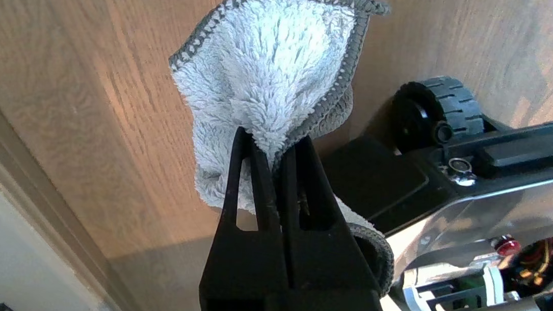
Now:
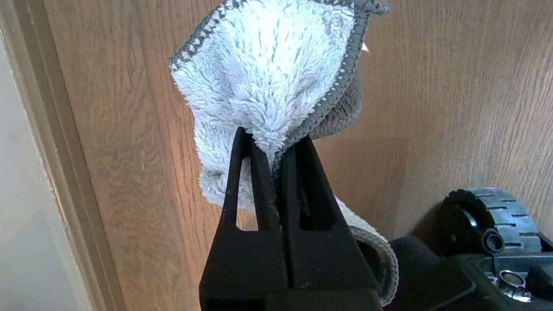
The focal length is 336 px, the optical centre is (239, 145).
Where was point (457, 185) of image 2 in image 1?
[408, 78]
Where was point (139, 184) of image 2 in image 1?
[76, 131]
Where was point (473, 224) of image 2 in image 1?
[424, 115]
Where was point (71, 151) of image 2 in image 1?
out of view
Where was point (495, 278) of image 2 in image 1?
[444, 166]
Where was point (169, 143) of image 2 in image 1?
[98, 80]
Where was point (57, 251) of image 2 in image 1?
[2, 218]
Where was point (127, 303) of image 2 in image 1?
[100, 245]
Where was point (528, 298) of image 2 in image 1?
[473, 180]
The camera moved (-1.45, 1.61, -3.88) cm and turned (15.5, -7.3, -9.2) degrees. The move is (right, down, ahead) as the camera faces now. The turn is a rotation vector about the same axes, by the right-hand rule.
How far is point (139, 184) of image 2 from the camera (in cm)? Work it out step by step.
Match in image 1: (76, 131)
Lens distortion: small
Without the rotation = (76, 131) rotated by (-15.5, 7.3, 9.2) degrees = (121, 199)
Parallax in x = 121 - 139 = -18 px
Pixels from centre = 121 - 239 = -118 px
Depth = (focal length · move right - pixels from centre · move ahead) / parallax = (336 · (-1.45) - (-118) · (-3.88)) / (-18) = (-487.2 - 457.84) / (-18) = -945.04 / (-18) = 52.5 cm
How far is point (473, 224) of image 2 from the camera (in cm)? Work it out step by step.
Match in image 1: (424, 115)
Lens distortion: small
Without the rotation = (424, 115) rotated by (-15.5, 7.3, 9.2) degrees = (485, 245)
Parallax in y = 245 - 224 = 21 px
Pixels from centre = 245 - 145 = 100 px
Depth = (focal length · move down - pixels from centre · move ahead) / parallax = (336 · 1.61 - 100 · (-3.88)) / 21 = (540.96 - (-388)) / 21 = 928.96 / 21 = 44.2 cm
